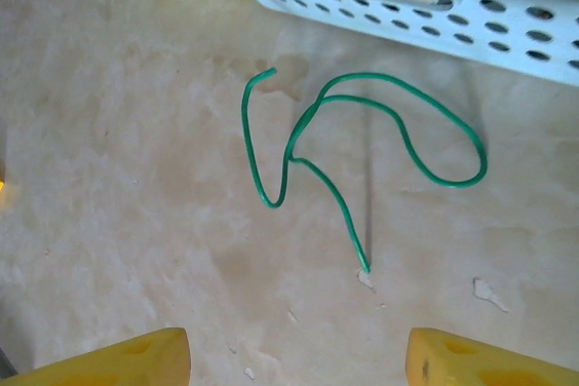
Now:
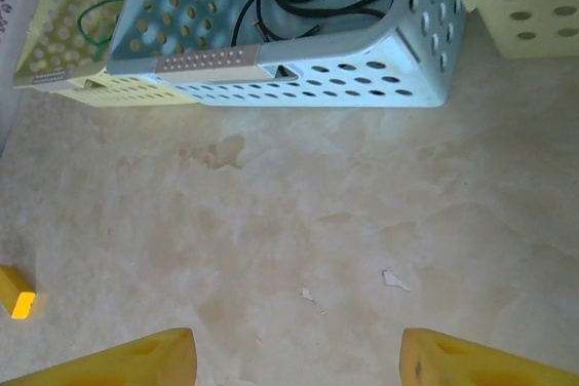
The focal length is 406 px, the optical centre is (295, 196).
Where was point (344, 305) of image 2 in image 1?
[413, 304]
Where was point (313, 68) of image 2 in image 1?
[483, 2]
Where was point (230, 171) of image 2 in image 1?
[282, 101]
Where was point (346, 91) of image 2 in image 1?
[492, 43]
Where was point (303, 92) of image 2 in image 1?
[424, 27]
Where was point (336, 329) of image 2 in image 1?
[397, 328]
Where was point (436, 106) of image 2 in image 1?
out of view
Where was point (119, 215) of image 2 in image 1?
[122, 117]
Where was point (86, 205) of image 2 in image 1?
[79, 94]
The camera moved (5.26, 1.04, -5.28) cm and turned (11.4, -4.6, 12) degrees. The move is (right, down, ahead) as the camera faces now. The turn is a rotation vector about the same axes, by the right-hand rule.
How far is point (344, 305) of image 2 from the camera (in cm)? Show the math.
In image 1: (413, 304)
Lens distortion: small
Without the rotation = (413, 304) rotated by (-11.4, 4.6, -12) degrees = (490, 366)
Shift in x = 490 - 344 = 146 px
Pixels from centre = 490 - 295 = 195 px
Depth = (focal length * move right - pixels from centre * move ahead) / shift = (406 * 5.26 - 195 * (-5.28)) / 146 = (2135.56 - (-1029.6)) / 146 = 3165.16 / 146 = 21.7 cm
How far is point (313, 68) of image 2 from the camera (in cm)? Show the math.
In image 1: (483, 2)
Lens distortion: small
Without the rotation = (483, 2) rotated by (-11.4, 4.6, -12) degrees = (472, 53)
Shift in x = 472 - 313 = 159 px
Pixels from centre = 472 - 295 = 177 px
Depth = (focal length * move right - pixels from centre * move ahead) / shift = (406 * 5.26 - 177 * (-5.28)) / 159 = (2135.56 - (-934.56)) / 159 = 3070.12 / 159 = 19.3 cm
